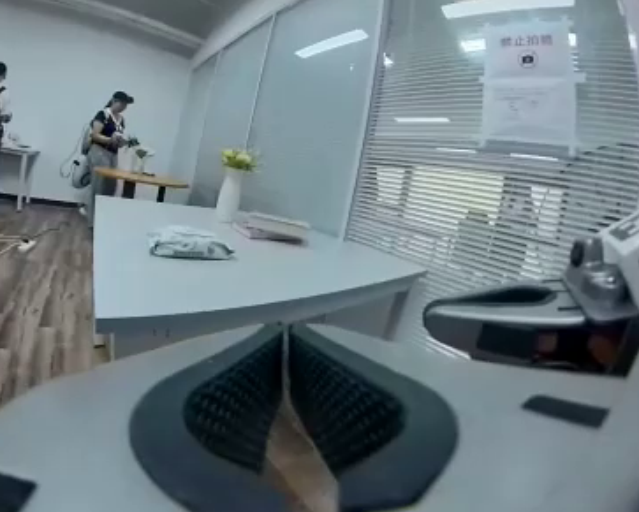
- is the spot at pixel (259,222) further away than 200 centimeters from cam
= No
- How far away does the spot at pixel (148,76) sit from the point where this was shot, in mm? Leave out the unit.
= 2876
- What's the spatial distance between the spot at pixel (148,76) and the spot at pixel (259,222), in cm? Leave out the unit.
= 394.4
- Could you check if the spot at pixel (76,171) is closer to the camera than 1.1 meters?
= No
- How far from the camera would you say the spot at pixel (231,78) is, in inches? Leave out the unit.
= 85.8
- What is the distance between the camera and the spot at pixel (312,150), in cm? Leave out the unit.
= 143.9
